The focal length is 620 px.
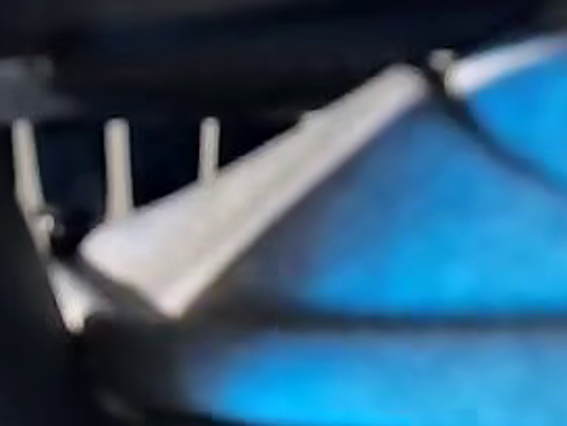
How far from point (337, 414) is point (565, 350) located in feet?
0.077

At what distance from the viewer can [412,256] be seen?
2.79 inches

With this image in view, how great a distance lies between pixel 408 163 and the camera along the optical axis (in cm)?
7.0

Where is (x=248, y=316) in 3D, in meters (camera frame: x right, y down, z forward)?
(-0.004, 0.012, 0.073)

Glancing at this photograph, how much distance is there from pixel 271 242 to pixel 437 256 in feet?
0.057

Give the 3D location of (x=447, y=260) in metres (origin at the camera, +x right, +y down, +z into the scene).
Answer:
(0.017, 0.005, 0.070)

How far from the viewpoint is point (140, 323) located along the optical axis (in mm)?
73

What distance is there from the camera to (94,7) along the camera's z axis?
0.055 metres

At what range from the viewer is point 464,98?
0.228 feet

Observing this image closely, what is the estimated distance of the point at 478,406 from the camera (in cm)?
7.0

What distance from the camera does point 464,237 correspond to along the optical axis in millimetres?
70

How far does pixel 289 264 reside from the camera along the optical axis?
73 mm

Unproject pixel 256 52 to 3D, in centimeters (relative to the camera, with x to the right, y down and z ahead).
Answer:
(-0.3, -1.6, 6.6)

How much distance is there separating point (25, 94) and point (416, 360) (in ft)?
0.166

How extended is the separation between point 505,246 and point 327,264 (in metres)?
0.017

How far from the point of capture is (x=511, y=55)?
0.225 ft

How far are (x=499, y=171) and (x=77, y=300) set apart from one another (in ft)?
0.174
